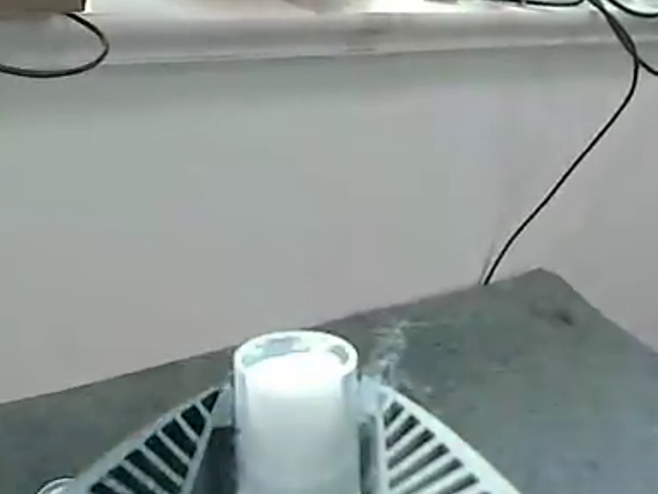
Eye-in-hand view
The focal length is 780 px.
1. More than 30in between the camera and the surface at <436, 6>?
no
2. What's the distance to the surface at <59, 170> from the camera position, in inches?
around 17.7in
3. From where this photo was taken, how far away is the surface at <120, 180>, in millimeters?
around 477mm
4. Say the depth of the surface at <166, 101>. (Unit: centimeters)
around 46.6cm
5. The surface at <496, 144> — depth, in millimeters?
around 674mm
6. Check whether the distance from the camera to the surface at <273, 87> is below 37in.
yes
